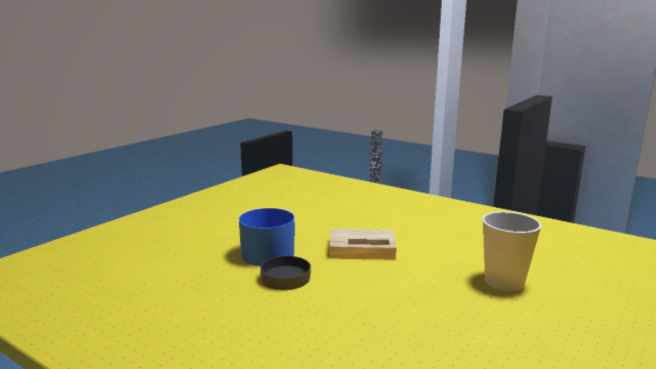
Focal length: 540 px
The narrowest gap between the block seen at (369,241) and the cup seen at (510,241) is 152 mm.
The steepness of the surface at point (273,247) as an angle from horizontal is 89 deg.
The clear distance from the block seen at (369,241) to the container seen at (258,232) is 64 mm.
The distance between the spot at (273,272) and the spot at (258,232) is 72 mm.
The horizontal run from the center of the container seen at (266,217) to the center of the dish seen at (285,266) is 101 mm.
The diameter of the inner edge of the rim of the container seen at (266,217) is 97 mm.
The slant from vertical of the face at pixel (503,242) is 7 deg.
